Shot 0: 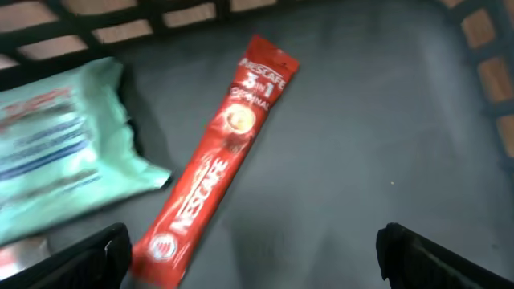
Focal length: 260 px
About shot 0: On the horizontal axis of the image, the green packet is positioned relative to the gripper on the left.
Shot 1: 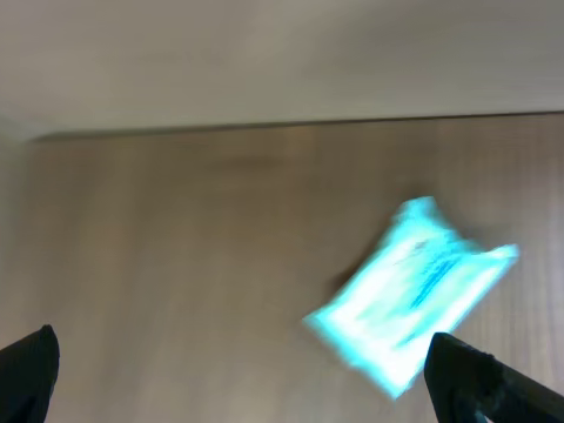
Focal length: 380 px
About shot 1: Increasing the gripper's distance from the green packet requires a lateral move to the left.
